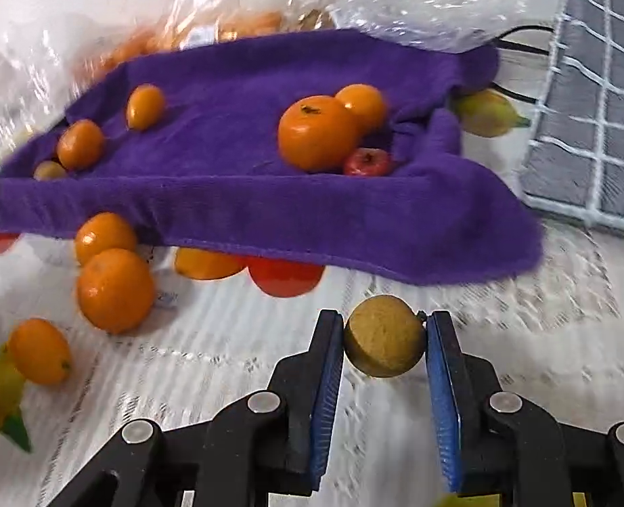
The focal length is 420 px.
Q: Is it the point at (249, 93) or the point at (272, 164) that's farther from the camera?
A: The point at (249, 93).
Q: I need to know: is the point at (161, 193) over 37 centimetres from the camera?
A: No.
Q: Range to the point at (150, 383)? No need to be exact. Don't use digits.
A: Sixteen centimetres.
